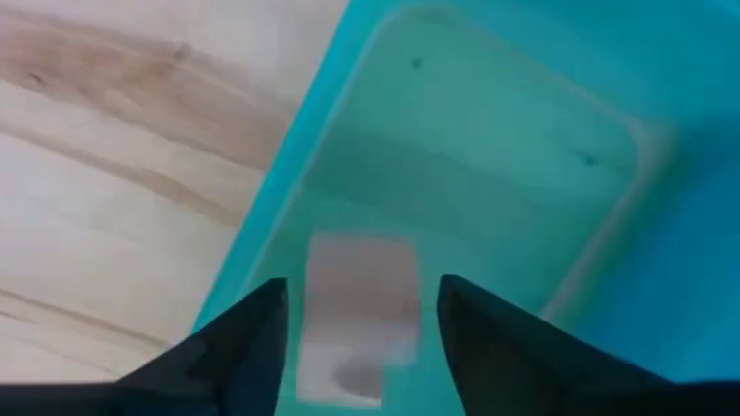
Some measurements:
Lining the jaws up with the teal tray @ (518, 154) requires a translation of 6.1 cm to the right and 2.3 cm up.
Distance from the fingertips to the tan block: 0.7 cm.
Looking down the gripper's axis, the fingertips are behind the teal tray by 6.1 cm.
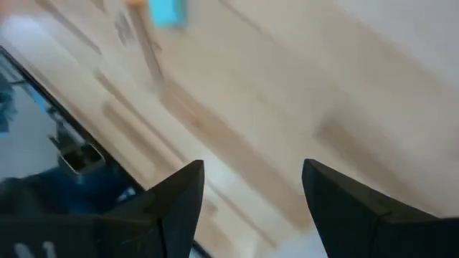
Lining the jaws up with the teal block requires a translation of 7.1 cm to the left and 8.4 cm up.
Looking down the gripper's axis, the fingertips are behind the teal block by 14.1 cm.
